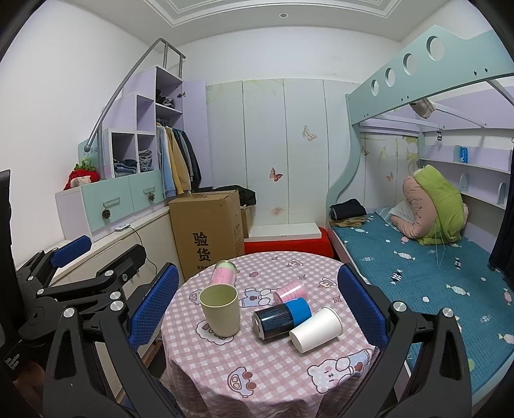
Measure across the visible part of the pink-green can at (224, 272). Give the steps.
True size: about 7.1 cm
Endpoints: (212, 272), (237, 273)
Apparent size = sqrt((237 - 212)^2 + (273 - 272)^2) = 25 px
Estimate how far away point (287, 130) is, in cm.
175.8
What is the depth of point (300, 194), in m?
1.897
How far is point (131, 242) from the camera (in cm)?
91.6
